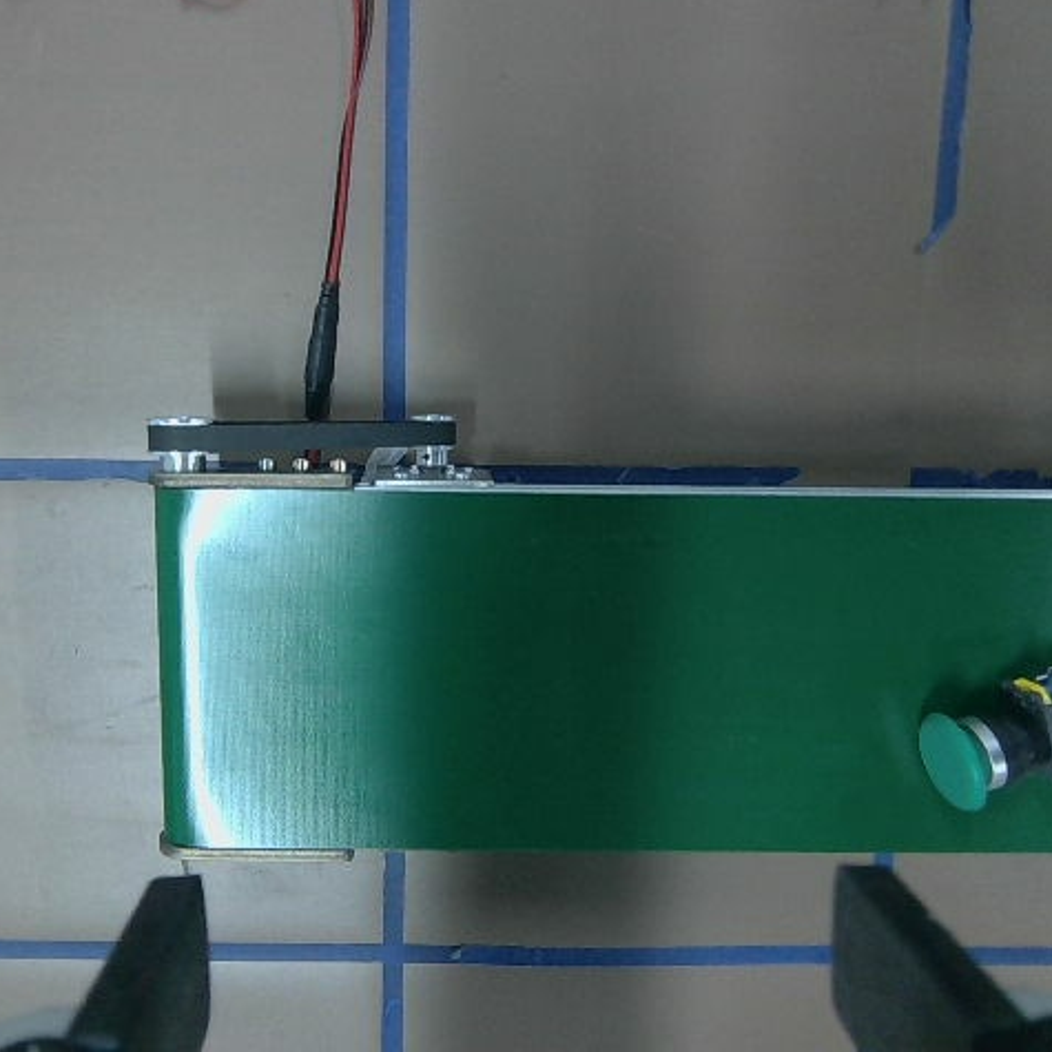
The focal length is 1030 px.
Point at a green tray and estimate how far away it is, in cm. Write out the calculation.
Pixel: (404, 669)
Edge pixels: (161, 667), (1023, 672)
Size in the image = sqrt((1023 - 161)^2 + (672 - 667)^2) = 862 px
Real size ≈ 34.7 cm
Distance = focal length * real size / size in the image = 1030 * 34.7 / 862 = 41.5 cm
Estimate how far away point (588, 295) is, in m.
0.461
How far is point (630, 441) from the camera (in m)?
0.471
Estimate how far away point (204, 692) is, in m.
0.413
